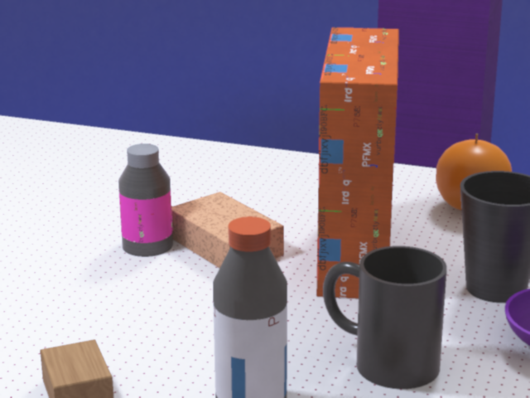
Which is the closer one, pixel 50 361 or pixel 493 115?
pixel 50 361

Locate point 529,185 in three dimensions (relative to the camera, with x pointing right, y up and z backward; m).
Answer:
(0.235, 0.012, -1.025)

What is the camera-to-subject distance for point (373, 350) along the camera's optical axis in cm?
89.1

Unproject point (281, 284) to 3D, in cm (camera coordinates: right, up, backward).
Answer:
(1.1, -6.1, -82.0)

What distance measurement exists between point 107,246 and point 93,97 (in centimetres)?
237.9

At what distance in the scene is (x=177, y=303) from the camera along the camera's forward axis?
1019 millimetres

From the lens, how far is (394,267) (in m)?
0.923

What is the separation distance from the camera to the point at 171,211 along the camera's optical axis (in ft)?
3.647

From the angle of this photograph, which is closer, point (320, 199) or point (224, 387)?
point (224, 387)

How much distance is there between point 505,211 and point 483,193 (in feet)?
0.230

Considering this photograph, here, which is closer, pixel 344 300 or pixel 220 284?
pixel 220 284

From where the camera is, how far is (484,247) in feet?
3.266

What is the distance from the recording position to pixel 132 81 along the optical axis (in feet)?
11.751

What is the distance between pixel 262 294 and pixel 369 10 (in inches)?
143.31

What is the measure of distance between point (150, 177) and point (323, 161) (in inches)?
7.34

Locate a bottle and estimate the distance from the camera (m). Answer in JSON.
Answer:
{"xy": [250, 316], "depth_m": 0.813}

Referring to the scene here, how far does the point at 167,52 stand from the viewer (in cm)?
386.0

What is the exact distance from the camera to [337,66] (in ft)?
3.226
